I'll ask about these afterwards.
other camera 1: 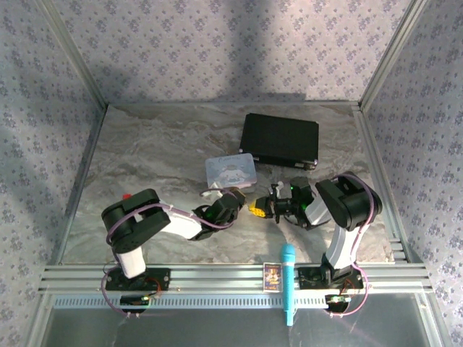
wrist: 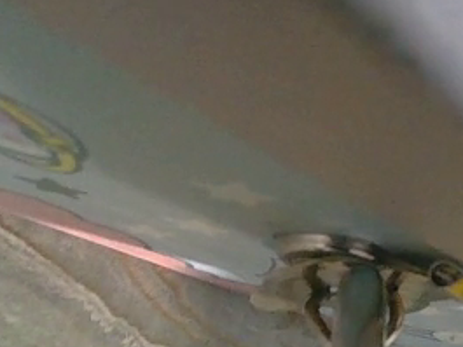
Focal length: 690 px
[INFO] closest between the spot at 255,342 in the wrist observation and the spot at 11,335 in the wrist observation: The spot at 11,335 in the wrist observation.
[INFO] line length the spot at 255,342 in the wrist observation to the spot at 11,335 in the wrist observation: 1.8 in.
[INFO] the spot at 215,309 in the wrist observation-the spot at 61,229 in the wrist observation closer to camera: The spot at 61,229 in the wrist observation.
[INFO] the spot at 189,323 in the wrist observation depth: 4.5 in.
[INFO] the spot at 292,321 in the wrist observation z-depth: 5.1 in.
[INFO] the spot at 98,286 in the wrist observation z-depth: 4.0 in.
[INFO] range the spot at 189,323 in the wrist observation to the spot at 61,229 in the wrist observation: 1.1 in.
